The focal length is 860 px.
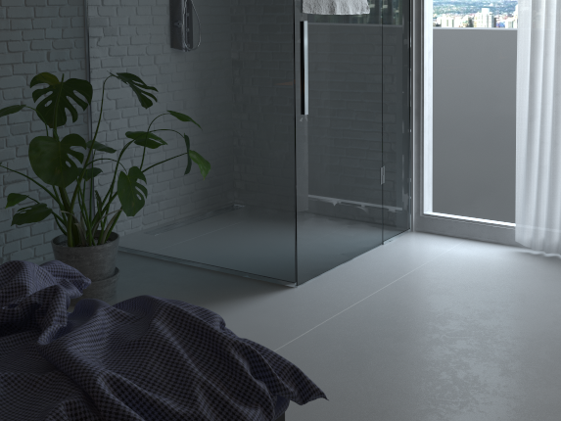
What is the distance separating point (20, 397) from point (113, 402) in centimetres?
24

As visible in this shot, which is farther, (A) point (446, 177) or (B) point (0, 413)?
(A) point (446, 177)

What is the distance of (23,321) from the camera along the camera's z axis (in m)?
2.28

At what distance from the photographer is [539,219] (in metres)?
4.62

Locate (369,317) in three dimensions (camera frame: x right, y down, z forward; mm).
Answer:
(387, 457, 3828)

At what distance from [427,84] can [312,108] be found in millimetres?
1105

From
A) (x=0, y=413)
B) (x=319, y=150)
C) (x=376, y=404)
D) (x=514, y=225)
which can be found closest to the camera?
(x=0, y=413)

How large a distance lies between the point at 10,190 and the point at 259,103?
1388 millimetres

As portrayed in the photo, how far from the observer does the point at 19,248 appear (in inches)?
182

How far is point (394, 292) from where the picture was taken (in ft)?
13.6

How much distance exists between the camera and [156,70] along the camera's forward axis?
14.8ft

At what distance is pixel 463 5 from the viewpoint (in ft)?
15.5

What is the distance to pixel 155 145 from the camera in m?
4.21

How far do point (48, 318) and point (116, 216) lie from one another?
2.00 metres

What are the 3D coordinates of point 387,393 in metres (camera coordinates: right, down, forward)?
(0.38, 0.63, 3.13)

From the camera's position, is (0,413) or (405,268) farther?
(405,268)

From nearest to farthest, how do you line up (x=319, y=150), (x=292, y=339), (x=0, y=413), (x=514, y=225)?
(x=0, y=413)
(x=292, y=339)
(x=319, y=150)
(x=514, y=225)

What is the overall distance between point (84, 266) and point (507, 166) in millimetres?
2333

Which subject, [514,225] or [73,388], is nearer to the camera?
[73,388]

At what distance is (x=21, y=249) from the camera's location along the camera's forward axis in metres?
4.64

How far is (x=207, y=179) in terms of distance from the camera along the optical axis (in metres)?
4.44

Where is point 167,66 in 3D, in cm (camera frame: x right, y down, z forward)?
(-58, -74, 445)

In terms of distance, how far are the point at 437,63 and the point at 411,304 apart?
5.25 ft
